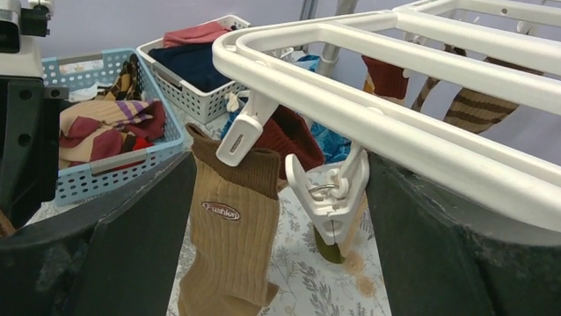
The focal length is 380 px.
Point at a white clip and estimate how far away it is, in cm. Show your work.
Pixel: (247, 127)
Edge pixels: (233, 122), (259, 137)
Span in the image = √((259 − 233)² + (137 − 122)²) = 30 px
Real span ≈ 1.7 cm
Distance = focal length × real span ÷ span in the image = 380 × 1.7 ÷ 30 = 21.5 cm
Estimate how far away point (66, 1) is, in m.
0.800
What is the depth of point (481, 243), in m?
0.061
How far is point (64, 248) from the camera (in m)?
0.061
